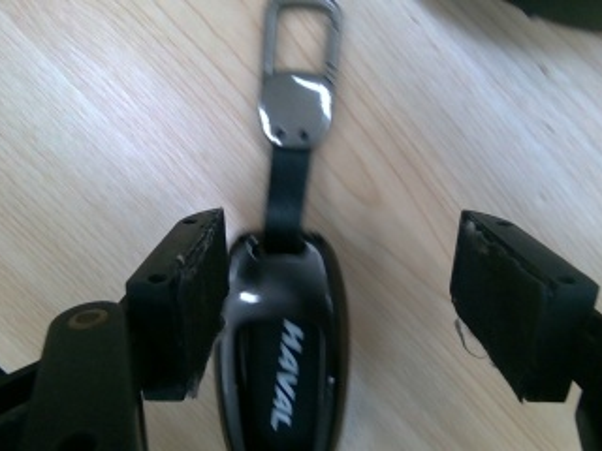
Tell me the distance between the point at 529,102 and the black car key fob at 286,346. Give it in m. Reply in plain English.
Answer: Roughly 0.098 meters.
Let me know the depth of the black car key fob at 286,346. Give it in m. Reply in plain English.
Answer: The depth is 0.102 meters.
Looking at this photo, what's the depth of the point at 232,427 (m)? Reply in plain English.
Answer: The depth is 0.124 meters.
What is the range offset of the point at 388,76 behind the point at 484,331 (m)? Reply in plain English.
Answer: Depth difference is 0.036 meters.
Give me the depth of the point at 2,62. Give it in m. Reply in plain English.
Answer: 0.123 meters.
